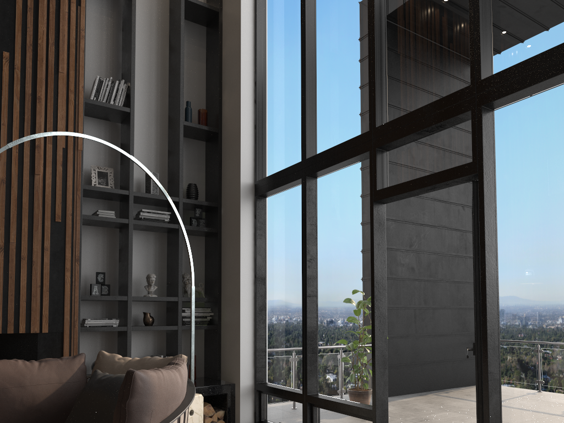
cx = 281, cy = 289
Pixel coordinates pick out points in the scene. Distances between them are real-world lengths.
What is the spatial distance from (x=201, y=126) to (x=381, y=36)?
223 centimetres

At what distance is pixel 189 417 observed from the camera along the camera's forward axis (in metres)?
3.72

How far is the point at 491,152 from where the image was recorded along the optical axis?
2.83 metres

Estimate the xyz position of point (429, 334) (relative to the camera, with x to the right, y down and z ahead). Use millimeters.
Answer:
(2224, 671, 7250)

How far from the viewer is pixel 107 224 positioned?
186 inches

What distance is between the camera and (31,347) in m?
4.07

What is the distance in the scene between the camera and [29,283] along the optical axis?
159 inches

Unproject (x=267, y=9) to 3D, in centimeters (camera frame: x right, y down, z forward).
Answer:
(-15, -295, 505)

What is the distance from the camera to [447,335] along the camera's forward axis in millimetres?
7479

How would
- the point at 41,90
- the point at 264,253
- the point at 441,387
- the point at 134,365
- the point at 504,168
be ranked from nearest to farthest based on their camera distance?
the point at 504,168
the point at 134,365
the point at 41,90
the point at 264,253
the point at 441,387

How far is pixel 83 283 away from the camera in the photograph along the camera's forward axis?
4720 mm

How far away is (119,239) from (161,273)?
0.56 meters

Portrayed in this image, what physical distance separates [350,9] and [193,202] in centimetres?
231

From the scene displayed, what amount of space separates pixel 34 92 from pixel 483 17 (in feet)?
11.6

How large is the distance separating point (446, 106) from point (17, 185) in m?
3.38

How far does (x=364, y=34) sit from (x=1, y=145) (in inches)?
121

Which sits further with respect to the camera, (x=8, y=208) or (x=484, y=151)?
(x=8, y=208)

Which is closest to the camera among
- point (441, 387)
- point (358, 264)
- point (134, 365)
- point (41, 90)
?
point (134, 365)

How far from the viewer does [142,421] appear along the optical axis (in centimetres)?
237

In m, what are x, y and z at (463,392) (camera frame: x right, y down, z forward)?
(2.66, 1.51, 7.07)

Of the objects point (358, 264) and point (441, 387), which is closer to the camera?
point (358, 264)

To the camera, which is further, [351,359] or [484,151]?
[351,359]

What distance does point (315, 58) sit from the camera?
4.33 metres
